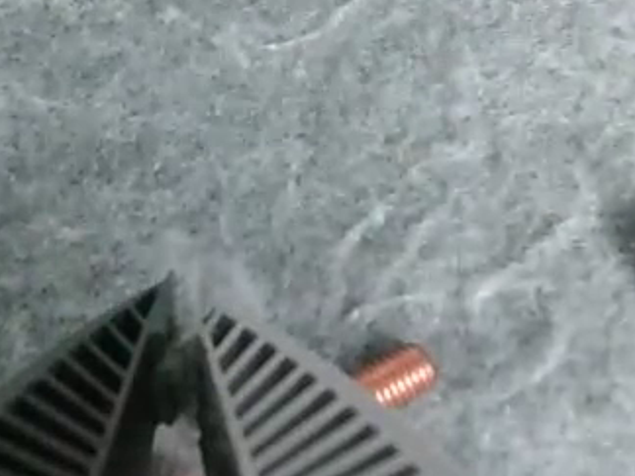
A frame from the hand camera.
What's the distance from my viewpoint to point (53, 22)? Roughly 17.5 cm.
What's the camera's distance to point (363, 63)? Roughly 17.9 cm.
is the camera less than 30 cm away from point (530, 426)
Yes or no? Yes
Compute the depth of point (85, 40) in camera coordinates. Roughly 17.5 cm.
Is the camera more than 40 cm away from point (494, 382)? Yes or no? No
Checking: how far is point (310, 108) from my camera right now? It's roughly 17.7 cm from the lens.
